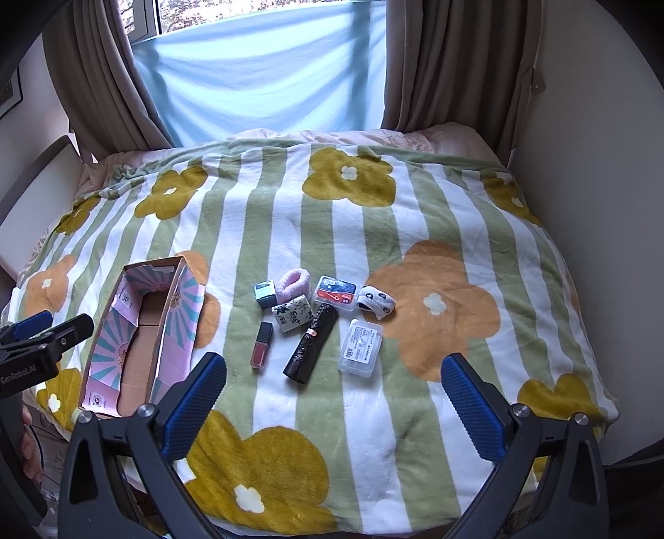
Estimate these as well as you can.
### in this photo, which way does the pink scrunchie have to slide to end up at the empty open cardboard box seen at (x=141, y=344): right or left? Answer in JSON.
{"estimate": "left"}

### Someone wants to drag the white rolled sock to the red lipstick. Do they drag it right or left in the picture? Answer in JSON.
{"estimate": "left"}

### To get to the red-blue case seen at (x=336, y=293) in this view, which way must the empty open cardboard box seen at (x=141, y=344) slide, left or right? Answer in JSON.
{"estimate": "right"}

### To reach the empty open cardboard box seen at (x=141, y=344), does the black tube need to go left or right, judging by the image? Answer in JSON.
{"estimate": "left"}

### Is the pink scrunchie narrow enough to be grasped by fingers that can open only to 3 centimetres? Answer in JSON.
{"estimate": false}

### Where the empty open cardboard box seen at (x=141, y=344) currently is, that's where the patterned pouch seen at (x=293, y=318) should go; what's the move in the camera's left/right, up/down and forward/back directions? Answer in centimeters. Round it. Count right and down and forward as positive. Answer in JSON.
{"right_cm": -32, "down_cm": 7, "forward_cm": -3}

